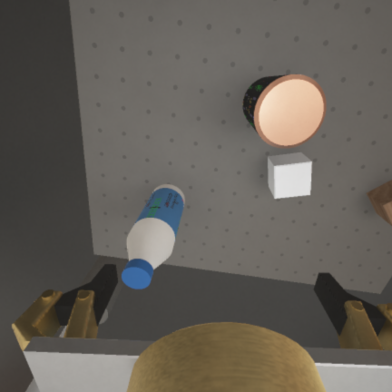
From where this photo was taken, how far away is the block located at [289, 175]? 322 mm.
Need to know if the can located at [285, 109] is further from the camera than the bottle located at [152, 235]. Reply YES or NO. NO.
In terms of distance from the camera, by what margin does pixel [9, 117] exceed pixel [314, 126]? 839 mm.
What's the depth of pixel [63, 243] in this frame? 1344 mm.
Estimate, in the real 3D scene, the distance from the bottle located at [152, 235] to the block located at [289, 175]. 197 mm.
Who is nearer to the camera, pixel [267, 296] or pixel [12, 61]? Pixel [12, 61].
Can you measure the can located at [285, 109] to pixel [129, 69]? 222 mm.
